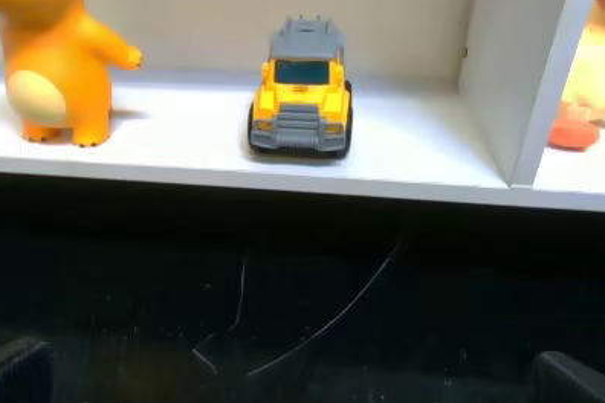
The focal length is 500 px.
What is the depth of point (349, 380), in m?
0.280
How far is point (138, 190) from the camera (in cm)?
46.0
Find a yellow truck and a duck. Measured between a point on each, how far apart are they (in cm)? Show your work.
Yellow truck: pixel (298, 121), depth ≈ 28.6 cm
Duck: pixel (598, 92), depth ≈ 31.8 cm
Difference in the image plane ≈ 19.8 cm
Depth difference = 31.8 − 28.6 = 3.2 cm
Straight-line distance = √(difference in the image plane² + depth difference²) = √(19.8² + 3.2²) = 20.1 cm
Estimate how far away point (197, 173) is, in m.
0.306
